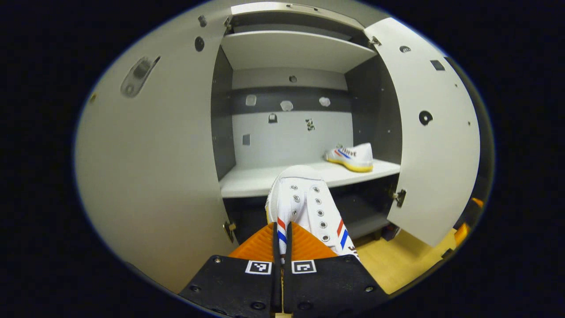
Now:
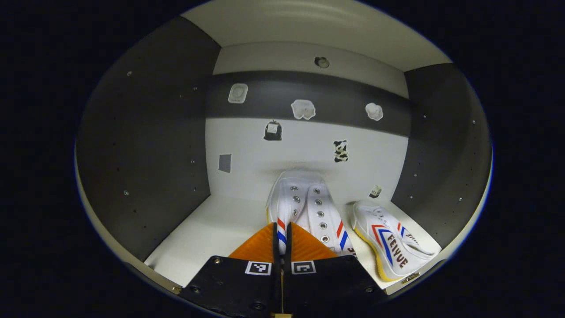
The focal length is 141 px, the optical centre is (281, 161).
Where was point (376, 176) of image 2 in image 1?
[336, 137]
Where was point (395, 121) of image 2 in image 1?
[339, 104]
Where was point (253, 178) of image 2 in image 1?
[264, 146]
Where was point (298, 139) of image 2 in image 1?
[286, 121]
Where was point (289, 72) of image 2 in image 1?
[276, 87]
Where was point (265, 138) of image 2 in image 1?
[269, 122]
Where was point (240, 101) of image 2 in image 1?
[252, 104]
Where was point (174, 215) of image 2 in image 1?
[224, 165]
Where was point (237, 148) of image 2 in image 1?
[253, 130]
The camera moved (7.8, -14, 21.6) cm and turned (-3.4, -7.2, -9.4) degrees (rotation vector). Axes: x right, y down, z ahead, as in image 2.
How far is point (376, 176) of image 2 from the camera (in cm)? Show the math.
Match in image 1: (336, 137)
Lens distortion: too large to triangulate
Depth by eye ≈ 28.3 cm
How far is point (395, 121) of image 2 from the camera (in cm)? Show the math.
Match in image 1: (339, 104)
Lens distortion: too large to triangulate
Depth by eye ≈ 23.7 cm
